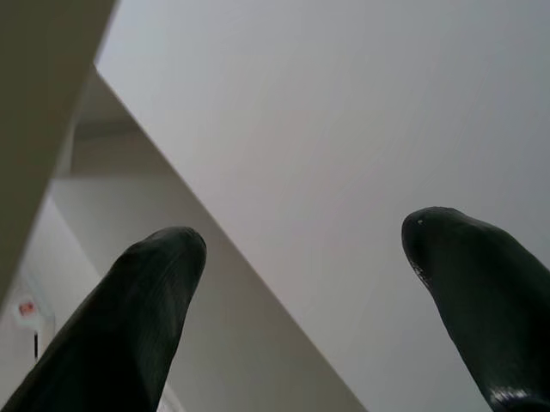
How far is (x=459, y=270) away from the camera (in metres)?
0.08

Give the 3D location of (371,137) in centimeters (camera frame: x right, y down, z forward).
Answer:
(10.0, -6.7, 35.9)

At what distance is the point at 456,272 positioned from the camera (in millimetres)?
81

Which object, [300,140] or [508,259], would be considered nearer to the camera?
[508,259]

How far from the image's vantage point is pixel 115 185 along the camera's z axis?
0.85 metres

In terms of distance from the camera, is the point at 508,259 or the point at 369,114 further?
the point at 369,114

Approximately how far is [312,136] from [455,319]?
0.32 m

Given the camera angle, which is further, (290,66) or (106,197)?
(106,197)

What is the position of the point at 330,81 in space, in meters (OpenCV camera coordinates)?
(0.056, -0.121, 0.350)

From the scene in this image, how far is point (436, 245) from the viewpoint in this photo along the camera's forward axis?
8.7 cm

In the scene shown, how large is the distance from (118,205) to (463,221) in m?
0.87

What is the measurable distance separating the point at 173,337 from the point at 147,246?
2.2 cm

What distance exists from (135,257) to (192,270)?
0.03 m

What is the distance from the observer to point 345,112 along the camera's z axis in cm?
36.1

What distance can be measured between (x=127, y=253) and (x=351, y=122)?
1.075 feet

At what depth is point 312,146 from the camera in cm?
39.2

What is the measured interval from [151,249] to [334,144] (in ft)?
1.06

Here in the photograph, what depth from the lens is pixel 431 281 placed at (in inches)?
3.48

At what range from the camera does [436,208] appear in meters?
0.09

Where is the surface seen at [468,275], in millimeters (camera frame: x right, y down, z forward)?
(43, 16, 77)

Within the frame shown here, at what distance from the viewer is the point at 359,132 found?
363mm

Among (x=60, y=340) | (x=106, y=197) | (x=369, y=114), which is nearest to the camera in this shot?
(x=60, y=340)

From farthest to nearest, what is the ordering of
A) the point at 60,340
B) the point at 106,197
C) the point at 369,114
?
the point at 106,197
the point at 369,114
the point at 60,340
